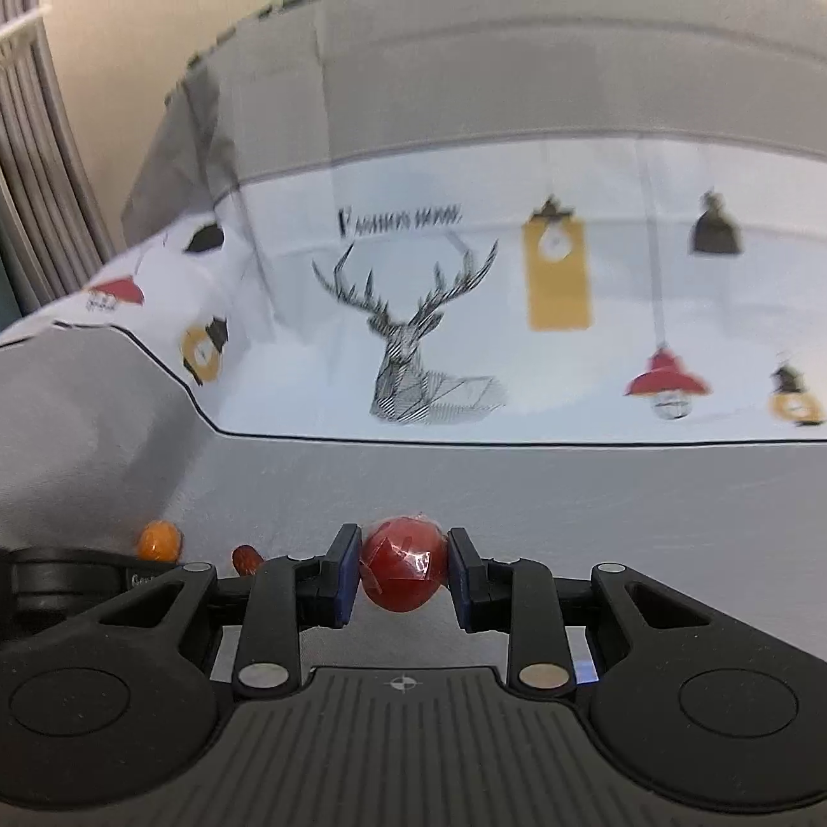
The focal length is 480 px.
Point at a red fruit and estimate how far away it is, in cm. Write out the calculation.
Pixel: (403, 558)
Edges: (403, 516), (403, 611)
Apparent size = 611 − 516 = 95 px
Physical size ≈ 2.8 cm
Depth = focal length × physical size / apparent size = 480 × 2.8 / 95 = 14.1 cm
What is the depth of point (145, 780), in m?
0.034
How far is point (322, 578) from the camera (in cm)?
10.2
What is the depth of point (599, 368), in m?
0.405
